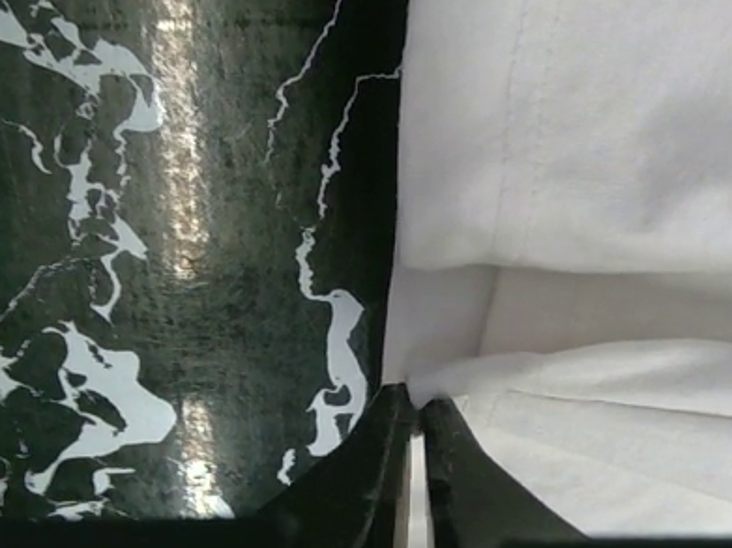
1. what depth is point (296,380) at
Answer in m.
approx. 0.18 m
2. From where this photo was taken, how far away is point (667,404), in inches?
approx. 7 in
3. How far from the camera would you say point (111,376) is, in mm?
approx. 173 mm
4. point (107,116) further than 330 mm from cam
no
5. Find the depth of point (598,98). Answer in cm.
approx. 14 cm
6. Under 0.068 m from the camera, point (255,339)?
no
